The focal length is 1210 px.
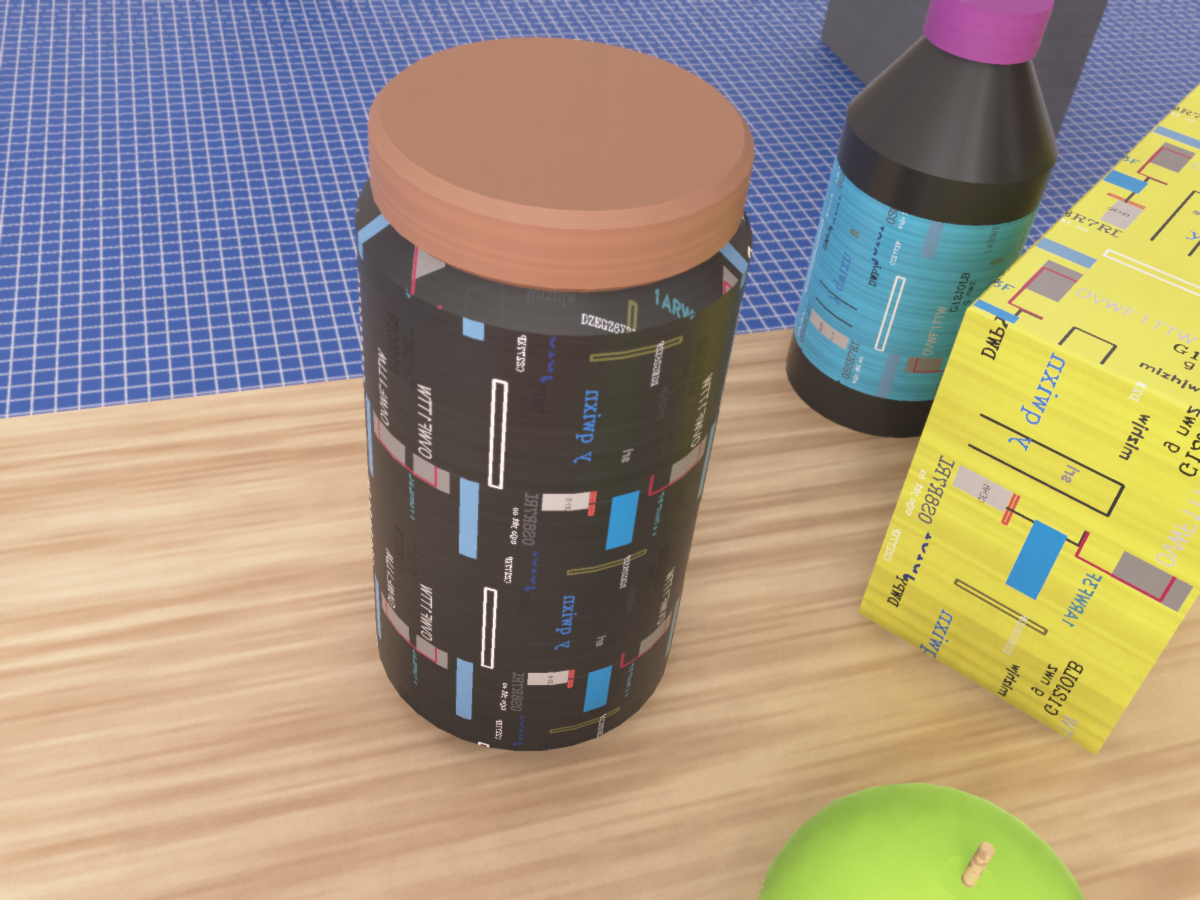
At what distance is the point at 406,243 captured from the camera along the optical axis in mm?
201

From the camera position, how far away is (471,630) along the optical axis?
246mm

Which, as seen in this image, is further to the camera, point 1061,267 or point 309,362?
point 309,362

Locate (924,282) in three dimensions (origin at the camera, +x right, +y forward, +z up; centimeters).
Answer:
(9.0, 33.5, 4.6)

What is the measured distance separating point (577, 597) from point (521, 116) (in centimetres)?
9.2

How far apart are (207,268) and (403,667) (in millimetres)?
1318

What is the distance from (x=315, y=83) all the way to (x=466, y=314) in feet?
5.942

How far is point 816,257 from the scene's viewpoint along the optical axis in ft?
1.186

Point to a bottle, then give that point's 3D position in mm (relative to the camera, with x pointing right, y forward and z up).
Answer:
(922, 213), at (86, 323, 63)

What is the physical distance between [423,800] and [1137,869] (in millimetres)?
160

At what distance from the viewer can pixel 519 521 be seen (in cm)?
22.2

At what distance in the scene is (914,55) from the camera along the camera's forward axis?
321 mm

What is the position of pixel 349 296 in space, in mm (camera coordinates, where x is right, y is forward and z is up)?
(-304, 1467, 186)

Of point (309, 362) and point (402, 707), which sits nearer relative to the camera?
point (402, 707)

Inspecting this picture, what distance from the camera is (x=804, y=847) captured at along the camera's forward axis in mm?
216

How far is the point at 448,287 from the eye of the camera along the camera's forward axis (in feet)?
0.643

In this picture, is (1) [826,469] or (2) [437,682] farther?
(1) [826,469]

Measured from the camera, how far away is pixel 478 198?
0.606 feet
